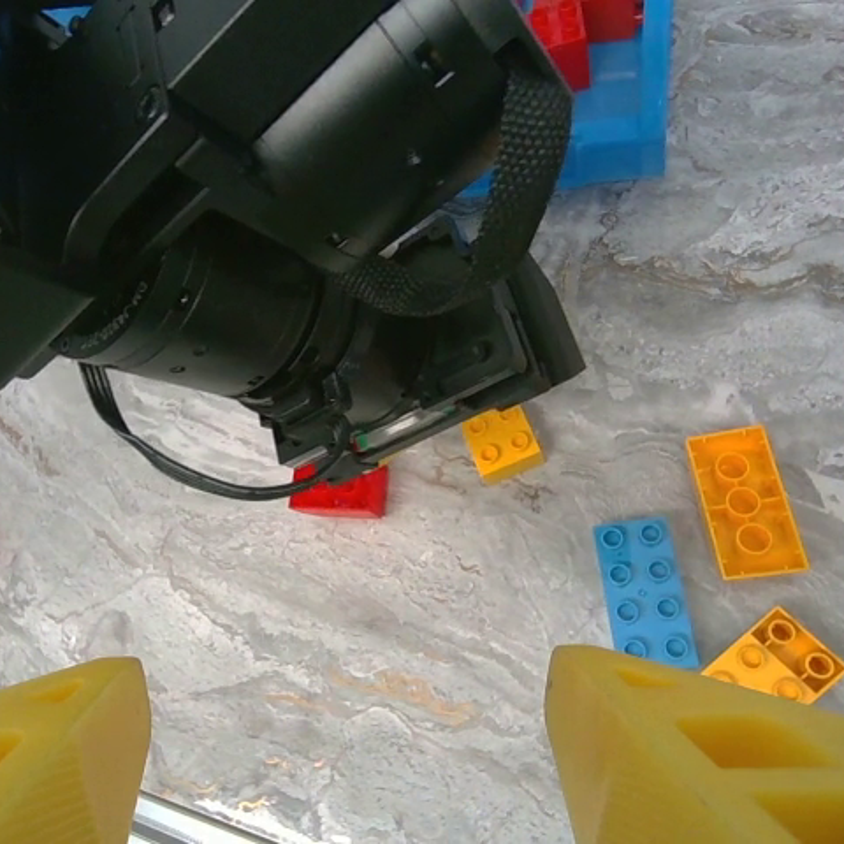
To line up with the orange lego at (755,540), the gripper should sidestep right.
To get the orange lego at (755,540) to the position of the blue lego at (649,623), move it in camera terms 4 centimeters left, 4 centimeters down and 1 centimeter forward.
